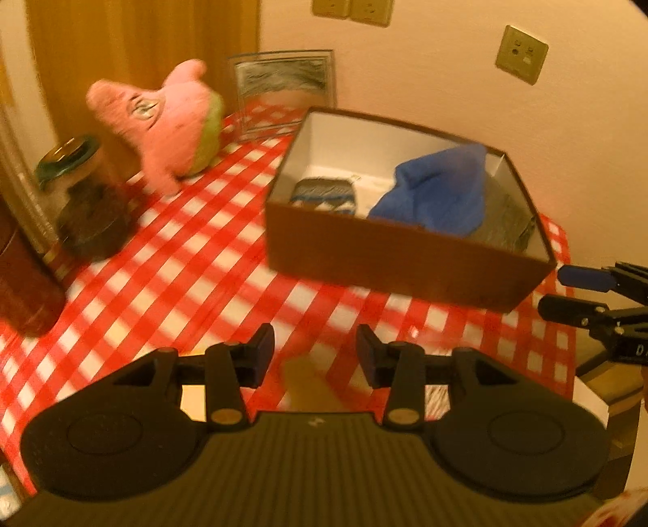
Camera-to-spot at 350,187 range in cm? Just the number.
43.1
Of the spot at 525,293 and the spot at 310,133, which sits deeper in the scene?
spot at 310,133
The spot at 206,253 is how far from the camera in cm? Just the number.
38.1
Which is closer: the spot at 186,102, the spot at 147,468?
spot at 147,468
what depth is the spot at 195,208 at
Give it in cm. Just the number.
43.1
